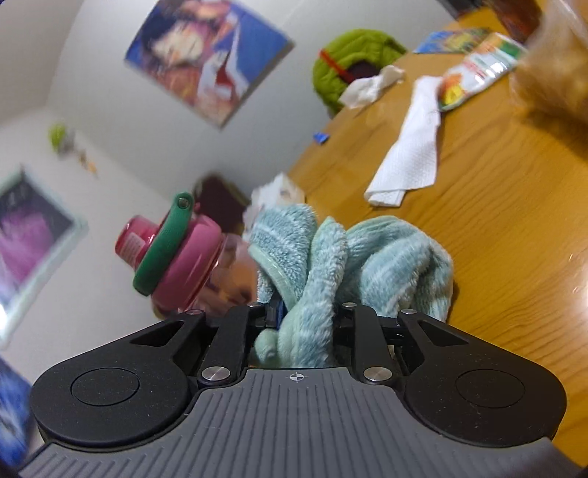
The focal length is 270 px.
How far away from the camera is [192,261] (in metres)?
0.177

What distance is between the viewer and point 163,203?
2.045 meters

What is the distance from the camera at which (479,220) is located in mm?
172

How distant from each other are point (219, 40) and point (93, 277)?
161.7 cm

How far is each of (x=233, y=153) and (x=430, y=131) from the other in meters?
1.739

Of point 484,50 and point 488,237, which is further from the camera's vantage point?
point 484,50

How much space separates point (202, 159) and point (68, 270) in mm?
1208

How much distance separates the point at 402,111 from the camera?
0.383 m

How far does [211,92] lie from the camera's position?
1550 mm

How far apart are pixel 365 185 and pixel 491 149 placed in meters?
0.184

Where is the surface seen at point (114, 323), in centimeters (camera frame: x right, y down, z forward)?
(-101.9, 47.0, 119.4)

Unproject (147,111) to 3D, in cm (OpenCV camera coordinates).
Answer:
(-112.6, -91.5, 163.1)

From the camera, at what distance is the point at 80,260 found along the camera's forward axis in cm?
124.7

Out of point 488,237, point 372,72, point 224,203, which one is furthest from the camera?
point 224,203

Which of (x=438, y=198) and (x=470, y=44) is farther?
(x=470, y=44)

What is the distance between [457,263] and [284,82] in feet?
5.410

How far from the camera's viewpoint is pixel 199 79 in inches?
58.88

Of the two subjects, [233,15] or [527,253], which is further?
[233,15]

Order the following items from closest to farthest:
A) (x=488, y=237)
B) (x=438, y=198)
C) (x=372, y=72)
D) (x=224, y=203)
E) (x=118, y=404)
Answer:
(x=118, y=404)
(x=488, y=237)
(x=438, y=198)
(x=372, y=72)
(x=224, y=203)

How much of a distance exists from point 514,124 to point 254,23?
1.662 m

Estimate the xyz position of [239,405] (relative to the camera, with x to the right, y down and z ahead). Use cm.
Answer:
(-1.3, 3.5, 4.8)

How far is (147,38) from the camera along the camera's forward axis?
4.223 ft

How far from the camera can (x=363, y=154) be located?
42.1 cm
